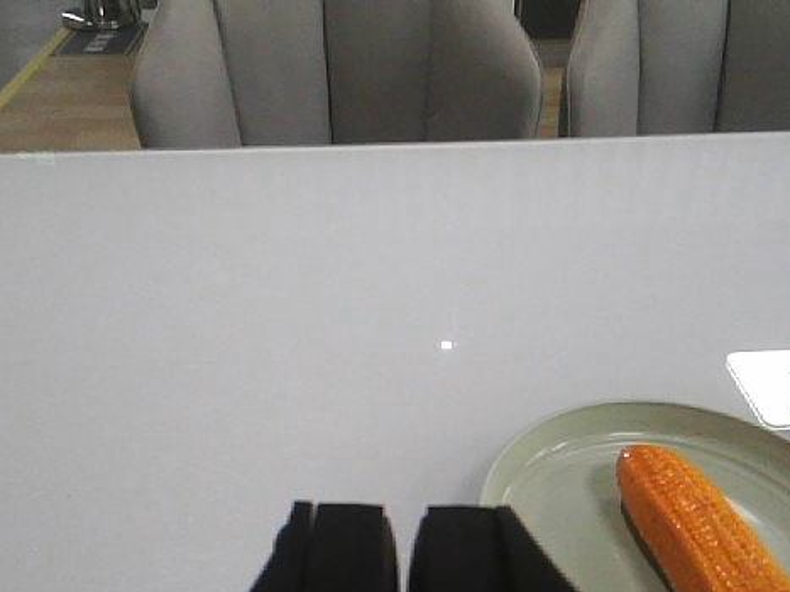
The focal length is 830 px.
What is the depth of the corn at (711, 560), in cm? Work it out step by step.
Real span ≈ 4.5 cm
Opposite edges: (673, 591), (752, 529)
Apparent span = √((752 - 673)² + (591 - 529)²) = 100 px
Distance from the camera = focal length × real span / apparent span = 830 × 4.5 / 100 = 37.4 cm
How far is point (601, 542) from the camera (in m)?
0.420
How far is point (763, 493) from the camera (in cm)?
44.7
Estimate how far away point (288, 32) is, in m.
1.050
